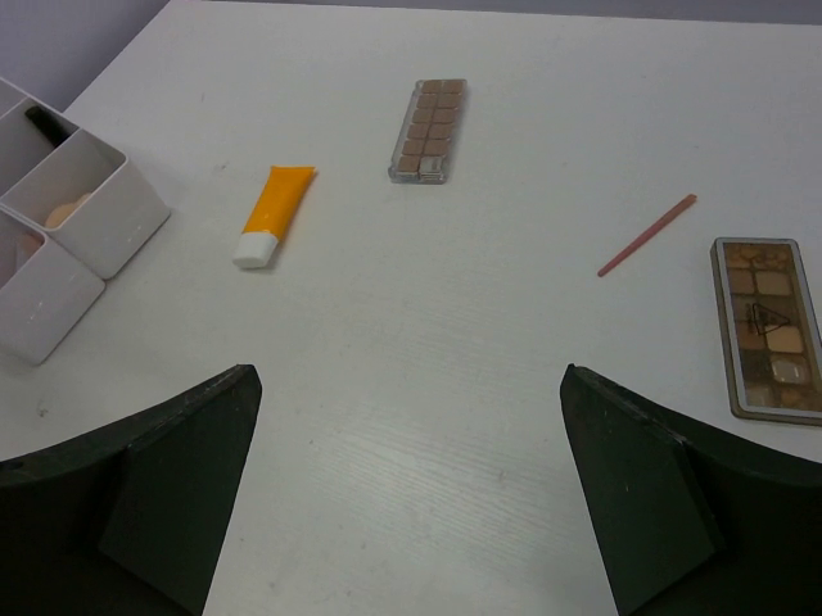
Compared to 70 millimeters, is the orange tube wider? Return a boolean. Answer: false
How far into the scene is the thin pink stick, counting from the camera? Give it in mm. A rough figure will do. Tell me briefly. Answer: Maybe 373 millimeters.
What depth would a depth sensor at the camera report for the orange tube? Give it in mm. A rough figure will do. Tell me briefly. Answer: 436 millimeters or so.
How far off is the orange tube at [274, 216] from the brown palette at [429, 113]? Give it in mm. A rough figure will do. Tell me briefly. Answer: Close to 175 millimeters.
